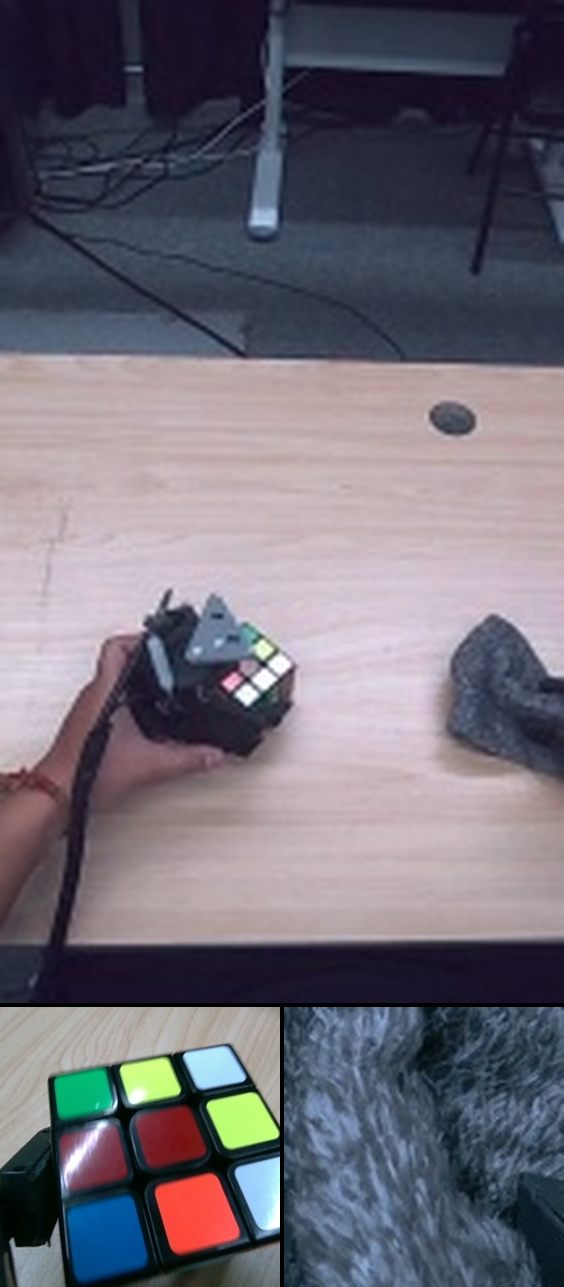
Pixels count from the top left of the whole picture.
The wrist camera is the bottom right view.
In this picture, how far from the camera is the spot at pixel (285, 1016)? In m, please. around 0.103 metres
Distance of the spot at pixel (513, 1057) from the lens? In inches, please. around 4.1 inches
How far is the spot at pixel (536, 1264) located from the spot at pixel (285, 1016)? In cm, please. around 6.2 centimetres
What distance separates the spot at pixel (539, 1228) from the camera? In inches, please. around 3.3 inches
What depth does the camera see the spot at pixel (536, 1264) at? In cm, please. around 8.3 centimetres
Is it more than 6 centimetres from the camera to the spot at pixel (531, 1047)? yes
